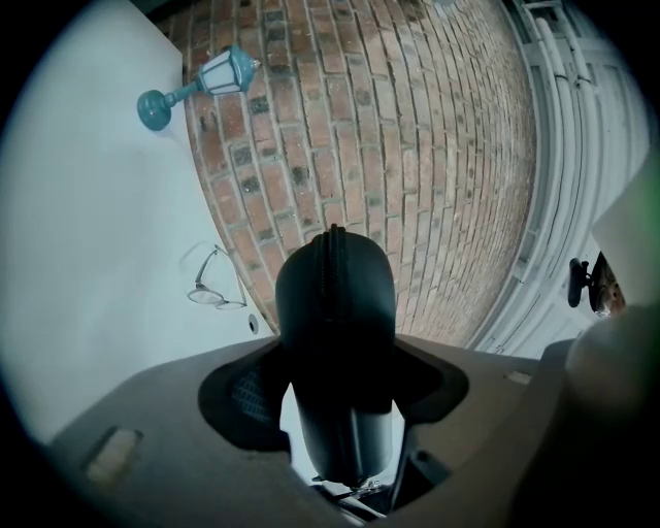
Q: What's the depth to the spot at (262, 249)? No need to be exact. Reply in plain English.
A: Close to 380 millimetres.
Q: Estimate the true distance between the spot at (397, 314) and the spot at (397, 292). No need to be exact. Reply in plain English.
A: They're about 145 millimetres apart.
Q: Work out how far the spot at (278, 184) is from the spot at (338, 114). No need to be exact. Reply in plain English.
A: Estimated: 211 millimetres.
